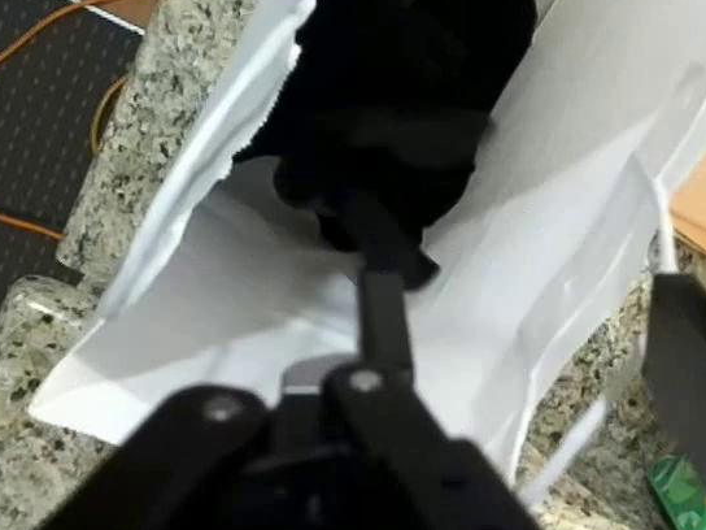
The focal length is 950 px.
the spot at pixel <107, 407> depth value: 0.304 metres
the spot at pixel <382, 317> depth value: 0.148 metres
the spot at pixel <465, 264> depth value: 0.448 metres
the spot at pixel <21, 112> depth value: 1.440 metres
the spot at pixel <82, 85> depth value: 1.429 metres
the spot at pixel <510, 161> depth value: 0.478 metres
